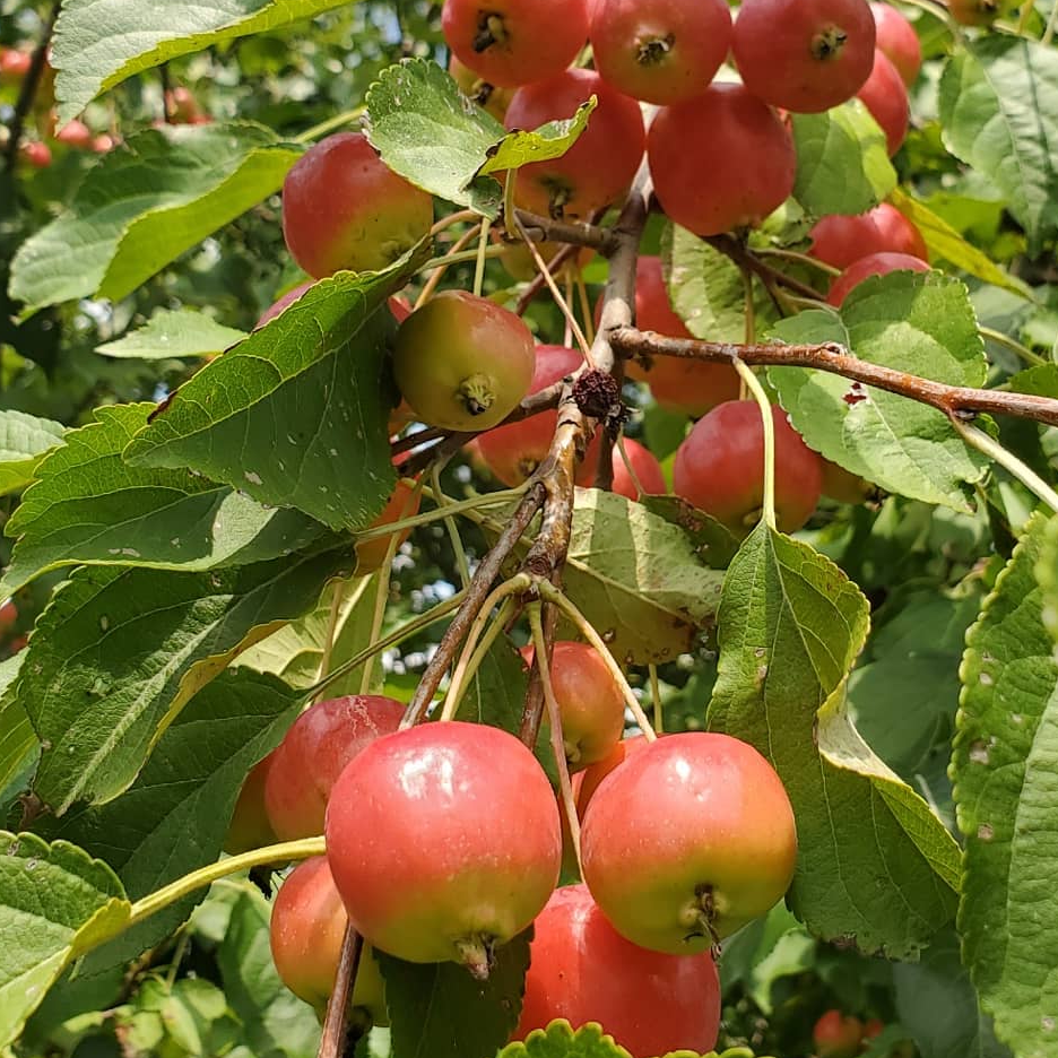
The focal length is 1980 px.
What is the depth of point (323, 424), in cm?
26.2
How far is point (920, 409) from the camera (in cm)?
27.8
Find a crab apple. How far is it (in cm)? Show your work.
Pixel: (442, 840)
Edges: (417, 962), (466, 723)
Apparent size = √((466 − 417)² + (962 − 723)²) = 244 px
Real size ≈ 2.7 cm
Distance from the camera = focal length × real size ÷ apparent size = 1980 × 2.7 ÷ 244 = 21.9 cm
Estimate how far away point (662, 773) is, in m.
0.234
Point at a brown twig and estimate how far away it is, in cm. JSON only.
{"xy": [891, 383], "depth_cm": 27.0}
